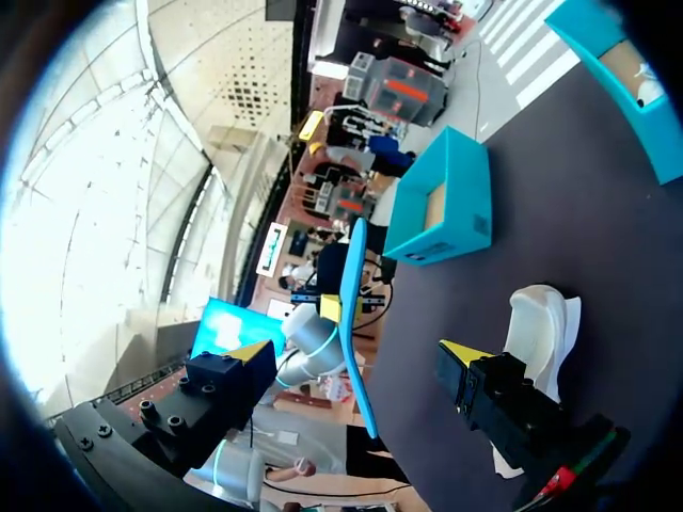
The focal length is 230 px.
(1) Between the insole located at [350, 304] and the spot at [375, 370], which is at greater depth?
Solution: spot at [375, 370]
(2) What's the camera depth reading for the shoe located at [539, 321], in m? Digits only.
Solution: 0.2
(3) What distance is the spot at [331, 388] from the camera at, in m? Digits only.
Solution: 2.1
